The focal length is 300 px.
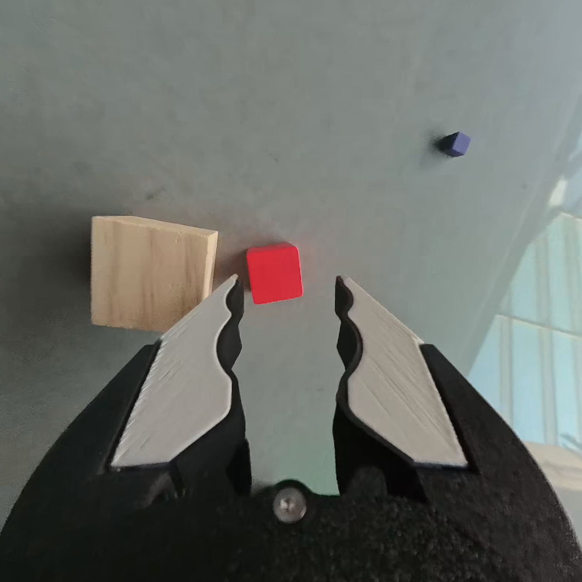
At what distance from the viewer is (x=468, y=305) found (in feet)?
0.75

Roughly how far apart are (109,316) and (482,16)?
0.870 ft

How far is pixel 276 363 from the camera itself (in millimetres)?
218

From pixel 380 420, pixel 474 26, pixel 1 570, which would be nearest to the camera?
pixel 1 570

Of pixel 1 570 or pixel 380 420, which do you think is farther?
pixel 380 420

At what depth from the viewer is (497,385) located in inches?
9.83

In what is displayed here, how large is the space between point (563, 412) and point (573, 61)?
0.892 feet

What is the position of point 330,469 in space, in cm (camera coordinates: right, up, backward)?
(3.3, -15.3, -24.6)

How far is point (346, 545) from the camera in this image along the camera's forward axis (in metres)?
0.04

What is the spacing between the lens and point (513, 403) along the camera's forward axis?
256 millimetres

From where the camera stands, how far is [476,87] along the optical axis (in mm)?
195

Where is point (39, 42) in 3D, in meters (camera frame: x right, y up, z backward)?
(-0.126, 0.123, -0.161)

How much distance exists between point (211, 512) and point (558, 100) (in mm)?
289

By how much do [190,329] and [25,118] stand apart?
0.16 meters

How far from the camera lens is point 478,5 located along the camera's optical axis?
18.5cm

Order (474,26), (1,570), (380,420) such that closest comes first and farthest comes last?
(1,570) < (380,420) < (474,26)

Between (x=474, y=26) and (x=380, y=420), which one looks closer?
(x=380, y=420)

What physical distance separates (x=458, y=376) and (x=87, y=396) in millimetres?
228

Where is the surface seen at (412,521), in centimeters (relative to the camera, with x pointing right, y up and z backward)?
(2.0, -3.8, -4.7)

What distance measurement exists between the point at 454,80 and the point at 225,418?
0.23 m

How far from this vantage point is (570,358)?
0.832 feet

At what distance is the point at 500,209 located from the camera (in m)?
0.21
